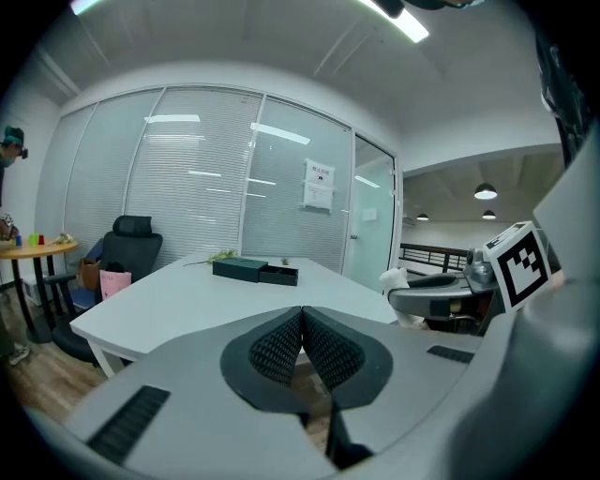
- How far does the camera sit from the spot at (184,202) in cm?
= 96.1
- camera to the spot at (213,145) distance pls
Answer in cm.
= 99.9
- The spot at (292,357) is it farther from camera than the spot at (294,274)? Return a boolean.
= False
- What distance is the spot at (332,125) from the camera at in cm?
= 142.8
